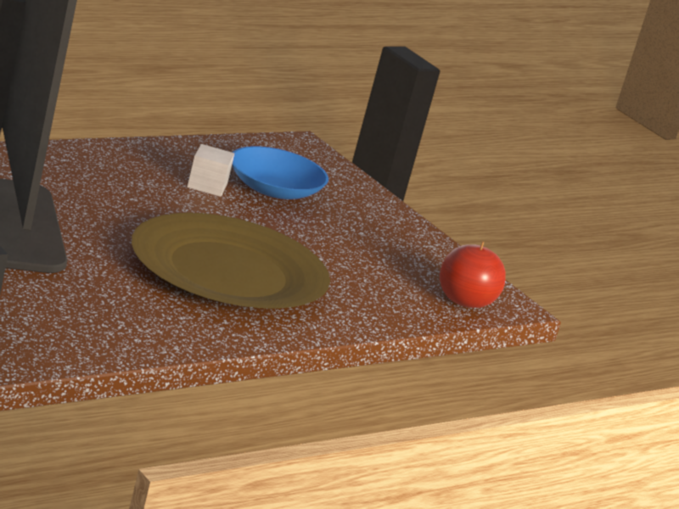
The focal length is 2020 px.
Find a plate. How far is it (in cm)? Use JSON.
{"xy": [230, 260], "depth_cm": 237.4}
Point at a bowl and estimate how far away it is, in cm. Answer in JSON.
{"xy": [278, 172], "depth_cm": 264.8}
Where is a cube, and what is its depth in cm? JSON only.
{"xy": [210, 170], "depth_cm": 253.5}
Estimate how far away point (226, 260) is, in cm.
237.3
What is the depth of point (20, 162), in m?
2.09
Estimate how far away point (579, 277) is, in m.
4.41
